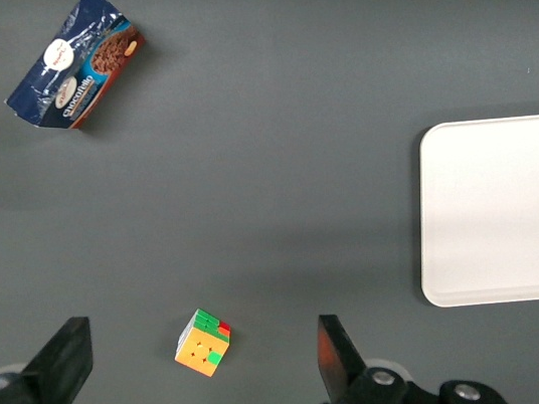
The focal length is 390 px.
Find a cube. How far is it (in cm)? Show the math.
Pixel: (202, 342)
Endpoints: (191, 368), (216, 317)
Apparent size = sqrt((216 - 191)**2 + (368 - 317)**2) = 57 px
True size ~ 7.5 cm
Depth = focal length * true size / apparent size = 390 * 7.5 / 57 = 51.3 cm
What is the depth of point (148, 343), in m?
0.58
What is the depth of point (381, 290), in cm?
57.1
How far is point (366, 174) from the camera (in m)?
0.55
